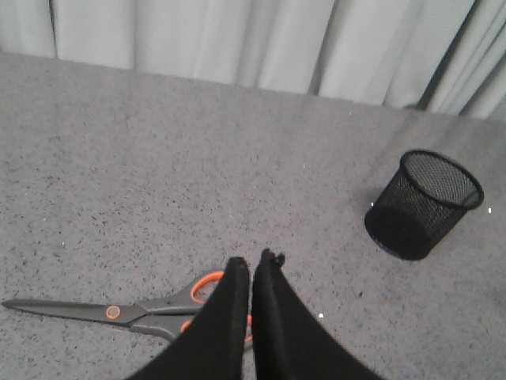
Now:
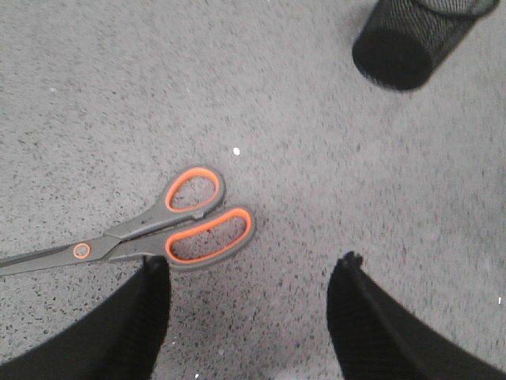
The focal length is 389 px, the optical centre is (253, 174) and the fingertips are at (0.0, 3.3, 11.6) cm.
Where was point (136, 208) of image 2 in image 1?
[164, 292]
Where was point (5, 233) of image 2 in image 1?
[56, 282]
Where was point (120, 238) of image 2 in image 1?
[146, 311]
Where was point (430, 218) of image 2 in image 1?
[418, 374]
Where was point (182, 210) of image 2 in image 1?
[202, 302]
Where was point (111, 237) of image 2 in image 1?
[139, 307]
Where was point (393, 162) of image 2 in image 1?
[389, 315]
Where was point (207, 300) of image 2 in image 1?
out of view
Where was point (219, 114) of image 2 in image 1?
[249, 237]
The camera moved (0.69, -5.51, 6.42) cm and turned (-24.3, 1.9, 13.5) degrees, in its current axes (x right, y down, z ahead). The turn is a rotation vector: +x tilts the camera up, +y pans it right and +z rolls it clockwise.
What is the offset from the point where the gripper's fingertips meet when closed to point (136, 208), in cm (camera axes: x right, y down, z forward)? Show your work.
Same point in image 1: (164, 292)
Lens distortion: small
Corrected for the turn = (164, 292) rotated by (24.3, -1.9, -13.5) degrees = (164, 143)
Shift in y = 143 − 208 = -65 px
Pixels from centre = 143 − 174 = -31 px
Depth = (focal length × move down − pixels from centre × move ahead) / shift = (389 × (-5.51) − (-31) × 6.42) / (-65) = (-2143.39 − (-199.02)) / (-65) = -1944.37 / (-65) = 29.9 cm
Right of the camera = (x − centre x) × depth / focal length = (136 − 253) × 29.9 / 389 = -9.0 cm
Down from the camera = (y − centre y) × depth / focal length = (208 − 174) × 29.9 / 389 = 2.6 cm
Offset = (right, down, depth) − fingertips = (-9.0, 2.6, 29.9) − (0.0, 3.3, 11.6) = (-9.0, -0.7, 18.3) cm
Between the fingers? no
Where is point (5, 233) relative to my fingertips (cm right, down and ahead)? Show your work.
Same point in image 1: (56, 282)
Lens distortion: small
Corrected for the turn = (56, 282) rotated by (24.3, -1.9, -13.5) degrees = (60, 159)
Shift in y = 159 − 233 = -74 px
Pixels from centre = 159 − 174 = -15 px
Depth = (focal length × move down − pixels from centre × move ahead) / shift = (389 × (-5.51) − (-15) × 6.42) / (-74) = (-2143.39 − (-96.3)) / (-74) = -2047.09 / (-74) = 27.7 cm
Right of the camera ≈ -17.5 cm
Down from the camera ≈ 4.1 cm
Offset = (right, down, depth) − fingertips = (-17.5, 4.1, 27.7) − (0.0, 3.3, 11.6) = (-17.5, 0.8, 16.1) cm
Between the fingers? no
